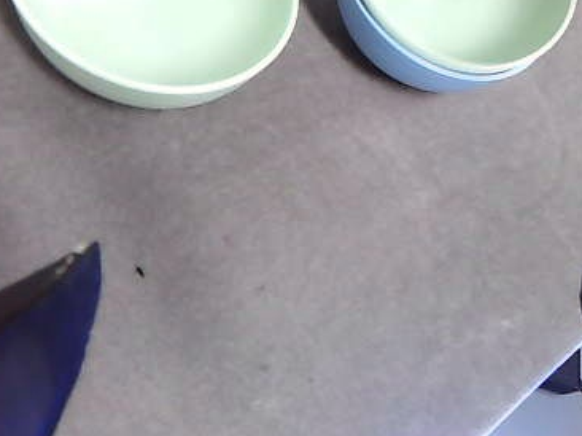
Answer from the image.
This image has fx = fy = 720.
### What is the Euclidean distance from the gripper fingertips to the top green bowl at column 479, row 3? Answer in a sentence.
The top green bowl at column 479, row 3 is 36.3 centimetres away.

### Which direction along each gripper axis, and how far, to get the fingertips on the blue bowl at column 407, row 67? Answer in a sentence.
It's 3.3 centimetres right, 4.2 centimetres down and 28.2 centimetres forward.

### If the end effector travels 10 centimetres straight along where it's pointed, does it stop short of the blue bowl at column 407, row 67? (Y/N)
Y.

